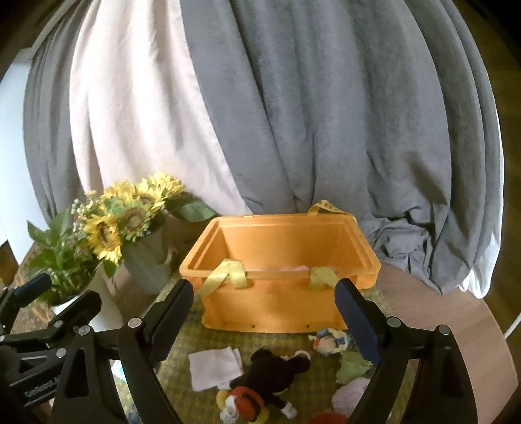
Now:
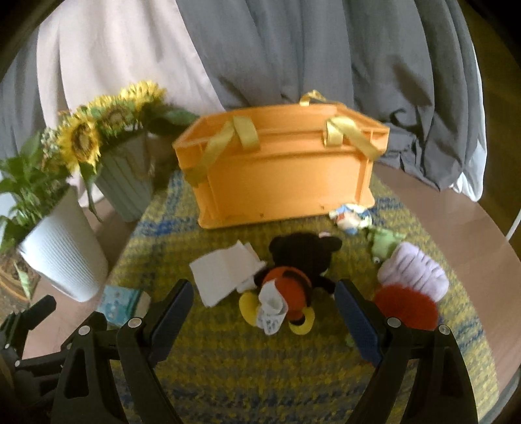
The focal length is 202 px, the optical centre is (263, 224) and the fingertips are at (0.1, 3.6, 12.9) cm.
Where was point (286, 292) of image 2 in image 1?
[241, 406]
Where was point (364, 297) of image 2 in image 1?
[313, 413]
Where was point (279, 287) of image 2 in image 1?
[236, 402]
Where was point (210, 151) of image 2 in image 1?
[207, 284]
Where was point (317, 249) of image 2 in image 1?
[277, 375]
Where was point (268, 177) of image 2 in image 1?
[259, 303]
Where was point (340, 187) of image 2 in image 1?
[326, 313]
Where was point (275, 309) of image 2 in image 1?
[231, 414]
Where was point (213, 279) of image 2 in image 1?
[203, 372]
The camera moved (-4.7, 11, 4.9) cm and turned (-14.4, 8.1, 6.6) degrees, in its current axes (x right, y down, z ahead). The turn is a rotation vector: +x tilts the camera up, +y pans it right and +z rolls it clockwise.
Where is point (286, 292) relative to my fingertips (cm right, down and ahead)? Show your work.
Match in image 1: (241, 406)
Lens distortion: large, but it has little effect on this depth
Corrected for the turn = (241, 406) rotated by (14.4, -8.1, -6.6) degrees = (233, 334)
Parallax in x = 233 - 286 = -53 px
Pixels from centre = 233 - 263 = -30 px
Depth = (focal length * move right - pixels from centre * move ahead) / parallax = (202 * (-4.7) - (-30) * 4.9) / (-53) = (-949.4 - (-147)) / (-53) = -802.4 / (-53) = 15.1 cm
Right of the camera ≈ 1.8 cm
Down from the camera ≈ 5.3 cm
From the fingertips = (right, down, depth) - fingertips = (1.8, 5.3, 15.1) - (0.1, 3.6, 12.9) = (1.7, 1.7, 2.2) cm
Between the fingers? no
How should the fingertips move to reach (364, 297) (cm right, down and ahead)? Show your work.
Match in image 1: (313, 413)
Lens distortion: too large to triangulate
Estimated depth ≈ 19.8 cm
Right of the camera ≈ 11.5 cm
Down from the camera ≈ 8.2 cm
From the fingertips = (right, down, depth) - fingertips = (11.5, 8.2, 19.8) - (0.1, 3.6, 12.9) = (11.4, 4.6, 6.9) cm
Between the fingers? no
